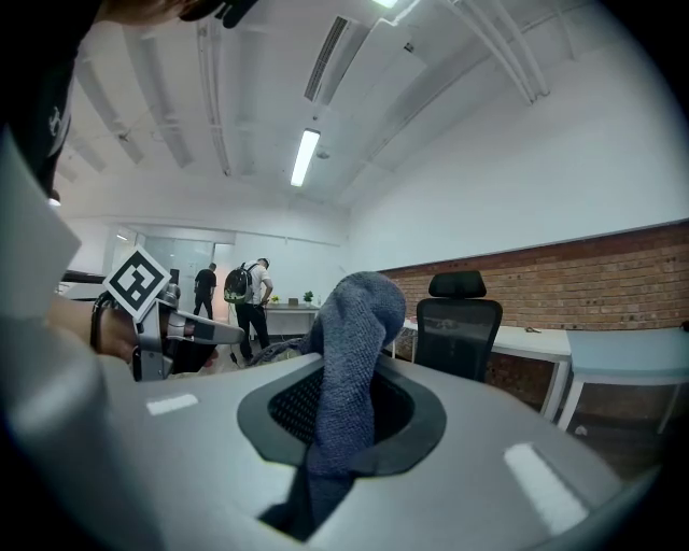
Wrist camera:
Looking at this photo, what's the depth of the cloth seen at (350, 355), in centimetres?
About 8.1 centimetres.
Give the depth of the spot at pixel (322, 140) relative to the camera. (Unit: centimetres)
About 196.2 centimetres.
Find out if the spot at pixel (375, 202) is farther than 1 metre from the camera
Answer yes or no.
Yes.
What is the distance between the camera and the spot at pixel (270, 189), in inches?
About 119.2 inches.
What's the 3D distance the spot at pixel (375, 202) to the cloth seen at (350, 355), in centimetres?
About 298.4 centimetres.
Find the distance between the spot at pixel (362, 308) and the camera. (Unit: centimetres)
About 9.0 centimetres.
